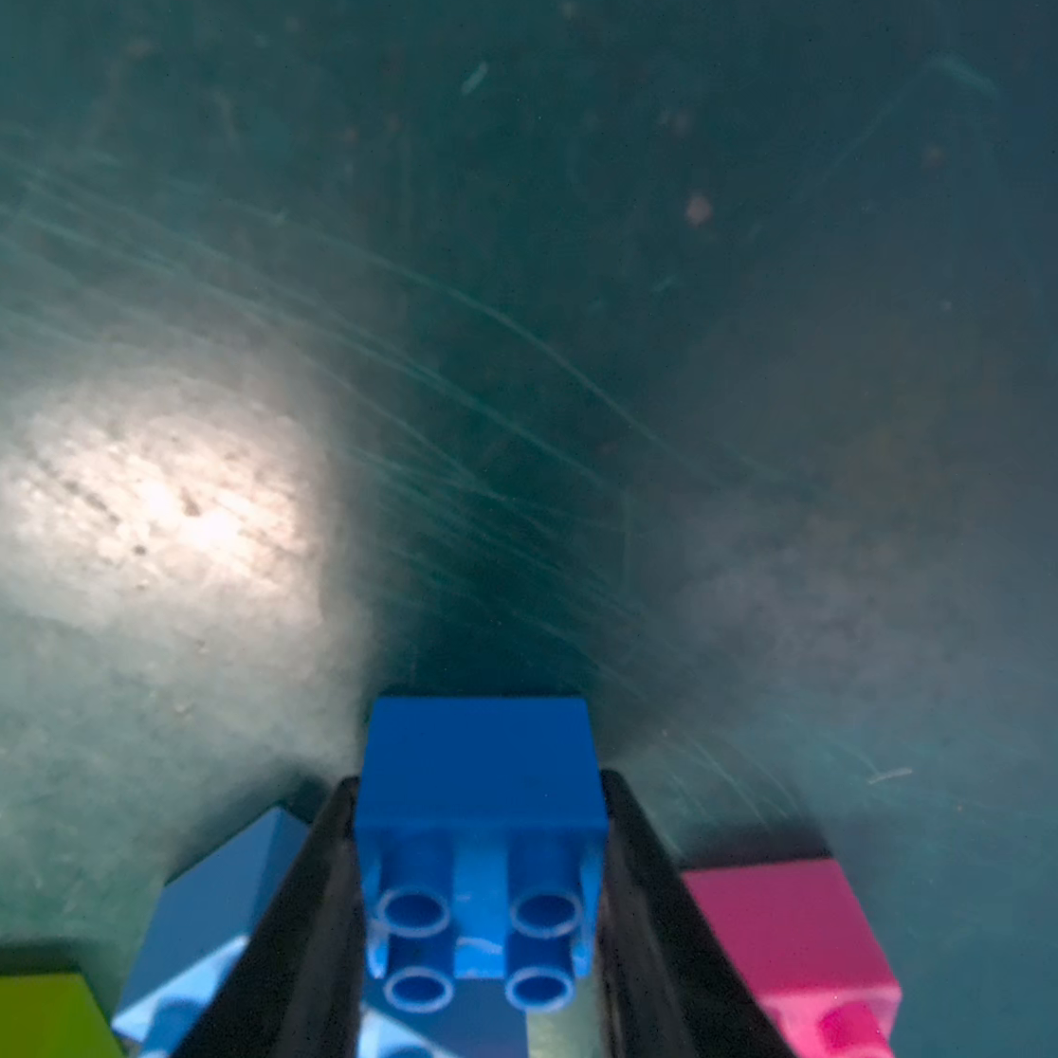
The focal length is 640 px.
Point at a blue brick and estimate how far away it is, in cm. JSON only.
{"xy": [482, 799], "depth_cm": 8.1}
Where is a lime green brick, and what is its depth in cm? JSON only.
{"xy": [14, 1017], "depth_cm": 11.7}
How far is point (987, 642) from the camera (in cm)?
9.3
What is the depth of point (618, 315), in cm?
7.2
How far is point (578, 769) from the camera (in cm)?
8.5
